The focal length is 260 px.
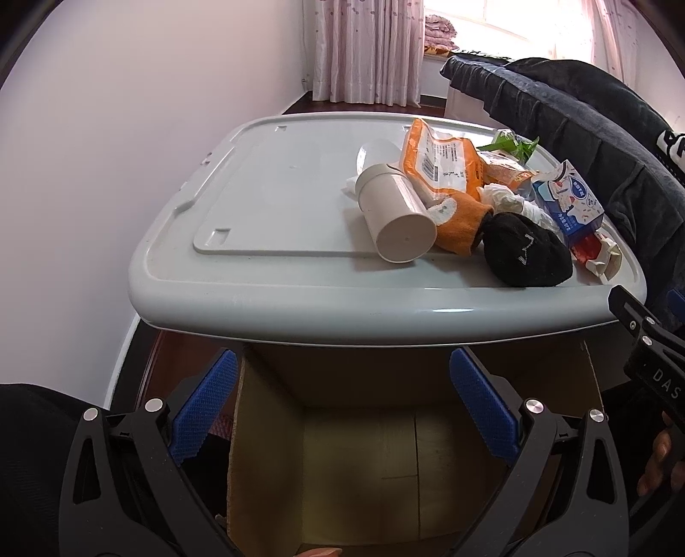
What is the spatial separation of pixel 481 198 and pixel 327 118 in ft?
1.15

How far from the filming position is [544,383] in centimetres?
25.0

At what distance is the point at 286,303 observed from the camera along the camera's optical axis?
0.570 ft

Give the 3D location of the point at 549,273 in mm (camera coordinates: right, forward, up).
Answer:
(161, 162, 5)

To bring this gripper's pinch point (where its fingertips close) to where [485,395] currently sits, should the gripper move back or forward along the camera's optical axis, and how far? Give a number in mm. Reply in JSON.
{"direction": "back", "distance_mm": 55}

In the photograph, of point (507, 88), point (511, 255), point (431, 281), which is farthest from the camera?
point (507, 88)

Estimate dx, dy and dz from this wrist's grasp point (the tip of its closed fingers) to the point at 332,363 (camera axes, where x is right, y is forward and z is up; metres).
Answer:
(-0.012, 0.123, -0.049)

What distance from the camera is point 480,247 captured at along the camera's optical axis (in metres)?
0.21

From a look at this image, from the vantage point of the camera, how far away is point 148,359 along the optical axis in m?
0.46

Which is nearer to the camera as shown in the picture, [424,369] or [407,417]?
[424,369]

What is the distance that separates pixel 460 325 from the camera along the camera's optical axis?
16.9 cm

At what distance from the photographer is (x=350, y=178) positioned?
0.27 m

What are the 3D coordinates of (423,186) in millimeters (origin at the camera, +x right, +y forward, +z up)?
(70, 217, 83)

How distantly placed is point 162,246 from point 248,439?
0.21 m

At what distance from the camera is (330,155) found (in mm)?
324

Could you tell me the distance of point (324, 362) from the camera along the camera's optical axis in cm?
25.2

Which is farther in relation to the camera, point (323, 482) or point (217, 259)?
point (323, 482)

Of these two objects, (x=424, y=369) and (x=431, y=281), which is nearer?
(x=431, y=281)

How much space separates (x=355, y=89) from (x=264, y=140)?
1647 mm

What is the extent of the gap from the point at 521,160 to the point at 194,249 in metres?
0.45

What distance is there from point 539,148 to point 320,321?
22.22 inches

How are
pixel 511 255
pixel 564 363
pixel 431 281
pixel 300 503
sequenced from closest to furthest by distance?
pixel 511 255 → pixel 431 281 → pixel 564 363 → pixel 300 503

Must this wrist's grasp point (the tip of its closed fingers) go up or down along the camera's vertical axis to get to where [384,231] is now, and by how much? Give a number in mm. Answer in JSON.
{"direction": "up", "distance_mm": 67}

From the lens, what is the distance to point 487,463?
1.111 ft

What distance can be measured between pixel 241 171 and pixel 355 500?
1.762 feet

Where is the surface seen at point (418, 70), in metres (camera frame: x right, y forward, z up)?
(0.522, 1.386, 1.485)

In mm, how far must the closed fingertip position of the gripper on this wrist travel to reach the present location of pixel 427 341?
71
